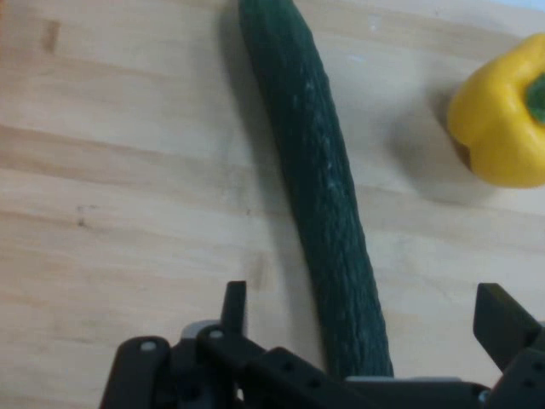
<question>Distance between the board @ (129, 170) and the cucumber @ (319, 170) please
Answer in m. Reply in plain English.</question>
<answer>Taking depth into account, the board @ (129, 170) and the cucumber @ (319, 170) are 0.112 m apart.</answer>
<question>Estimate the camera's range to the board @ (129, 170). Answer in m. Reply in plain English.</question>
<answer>The board @ (129, 170) has a depth from the camera of 0.303 m.</answer>
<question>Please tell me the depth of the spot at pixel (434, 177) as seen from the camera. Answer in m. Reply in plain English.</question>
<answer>The camera is separated from the spot at pixel (434, 177) by 0.328 m.</answer>
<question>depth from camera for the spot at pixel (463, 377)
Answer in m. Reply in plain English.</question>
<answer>Along the camera's viewing axis, the spot at pixel (463, 377) is 0.311 m out.</answer>
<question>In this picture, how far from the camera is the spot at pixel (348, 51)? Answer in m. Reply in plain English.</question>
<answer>Looking through the camera, the spot at pixel (348, 51) is about 0.334 m away.</answer>
